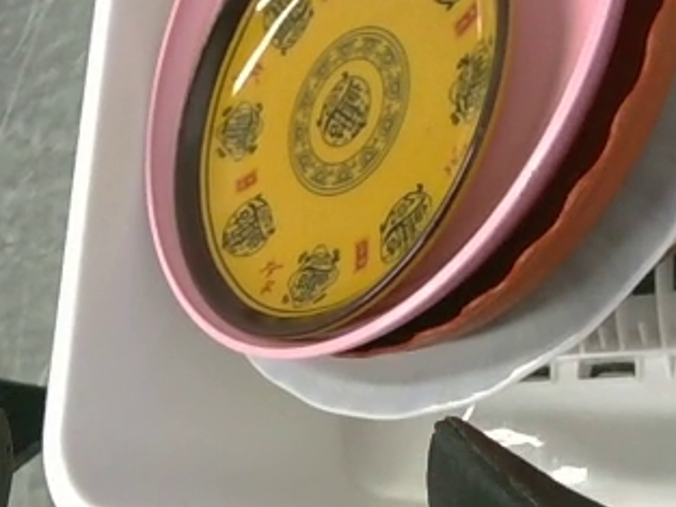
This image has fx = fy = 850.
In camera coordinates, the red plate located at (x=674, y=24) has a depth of 193 mm.
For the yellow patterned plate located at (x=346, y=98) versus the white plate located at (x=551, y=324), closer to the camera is the white plate.
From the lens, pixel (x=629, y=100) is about 189 mm away.
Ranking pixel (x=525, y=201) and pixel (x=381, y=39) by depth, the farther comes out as pixel (x=381, y=39).
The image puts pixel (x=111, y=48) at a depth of 336 mm.
